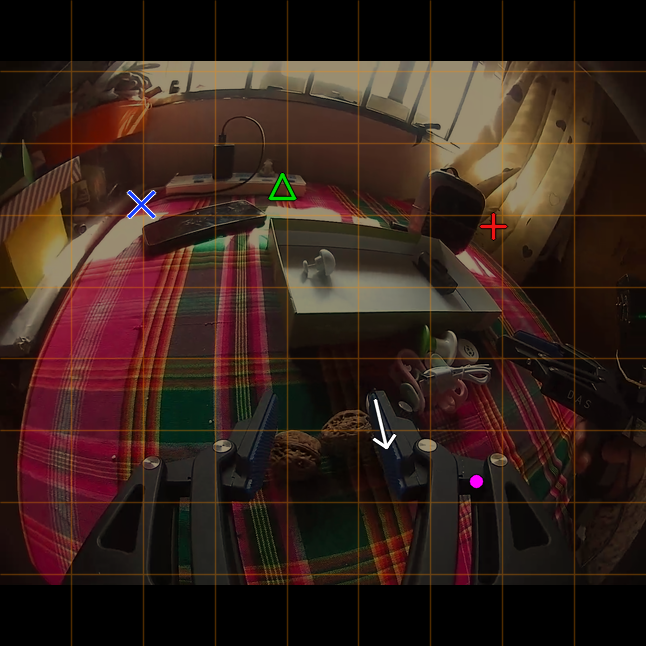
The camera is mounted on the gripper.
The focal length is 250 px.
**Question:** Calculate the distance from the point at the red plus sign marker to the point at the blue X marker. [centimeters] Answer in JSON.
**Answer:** {"result_cm": 98.4}

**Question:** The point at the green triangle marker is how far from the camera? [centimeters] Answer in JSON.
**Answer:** {"result_cm": 37.8}

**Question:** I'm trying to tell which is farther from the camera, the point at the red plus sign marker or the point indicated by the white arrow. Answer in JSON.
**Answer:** {"result": "point at the red plus sign marker"}

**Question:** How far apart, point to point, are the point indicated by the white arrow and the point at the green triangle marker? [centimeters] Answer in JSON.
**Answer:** {"result_cm": 43.2}

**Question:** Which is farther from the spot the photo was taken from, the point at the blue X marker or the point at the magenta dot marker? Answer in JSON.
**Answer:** {"result": "point at the blue X marker"}

